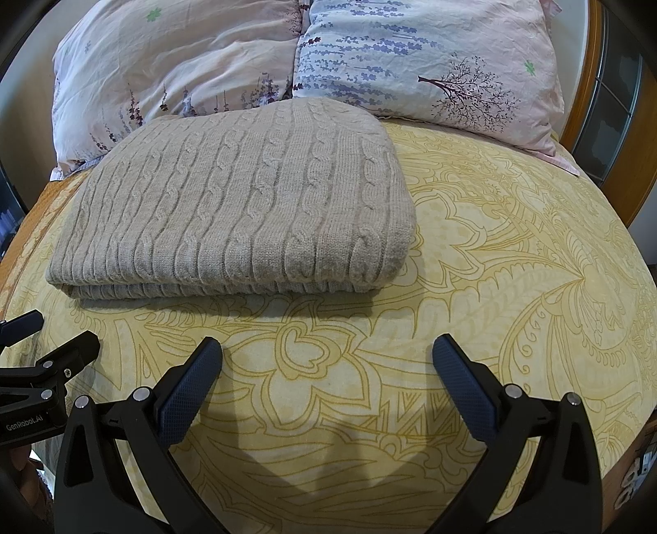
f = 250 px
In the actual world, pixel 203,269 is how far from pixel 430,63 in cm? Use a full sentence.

The direct distance between pixel 203,269 and pixel 430,63 works out to 31 cm.

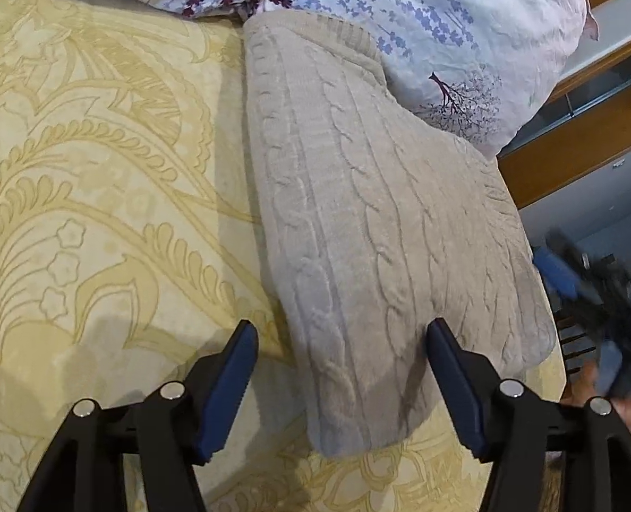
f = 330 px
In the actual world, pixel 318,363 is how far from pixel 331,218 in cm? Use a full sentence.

The direct distance between pixel 318,363 and pixel 331,218 works out to 5 cm.

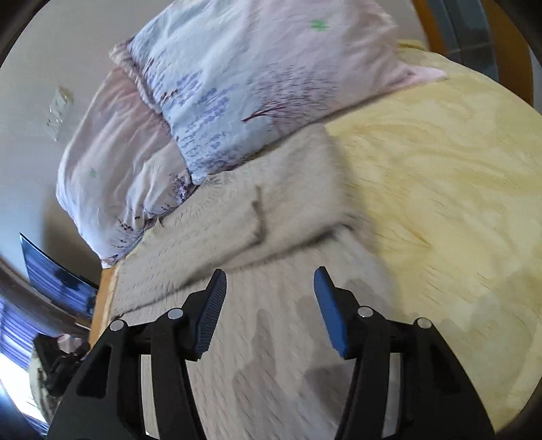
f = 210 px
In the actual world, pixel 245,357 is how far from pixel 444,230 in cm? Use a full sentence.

The direct distance between pixel 245,357 and pixel 444,230 works out to 19 cm.

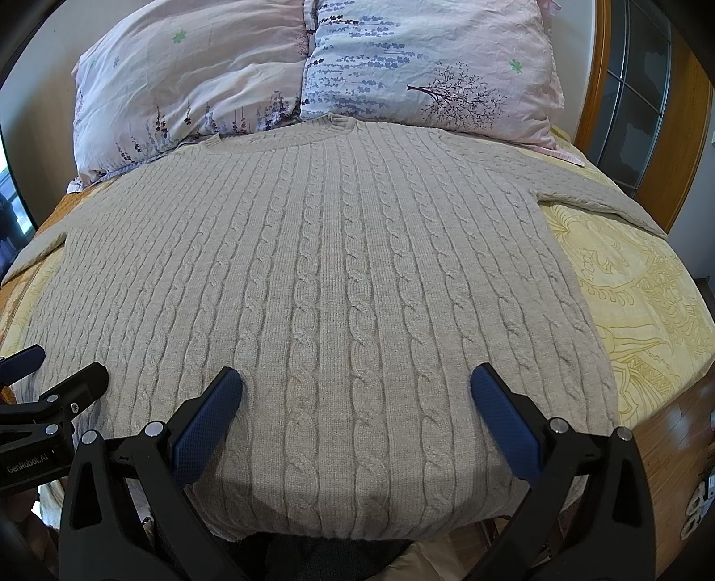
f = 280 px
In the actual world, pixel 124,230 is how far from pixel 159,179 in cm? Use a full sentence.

The direct distance between pixel 124,230 and pixel 159,179 works out to 11 cm.

